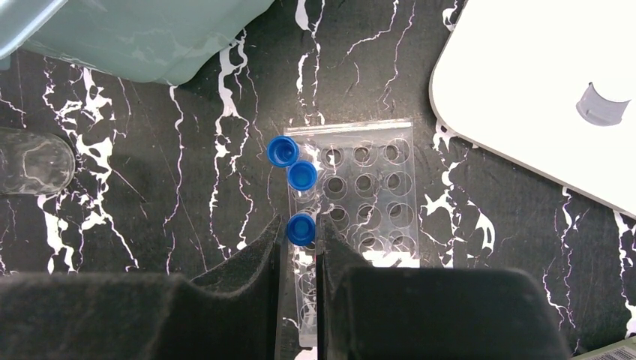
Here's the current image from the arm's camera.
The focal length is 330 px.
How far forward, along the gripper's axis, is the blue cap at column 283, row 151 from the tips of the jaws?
1.8 centimetres.
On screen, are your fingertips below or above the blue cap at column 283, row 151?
Below.
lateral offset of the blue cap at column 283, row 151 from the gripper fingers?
Left by 0.7 centimetres.
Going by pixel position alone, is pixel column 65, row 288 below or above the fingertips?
Below.
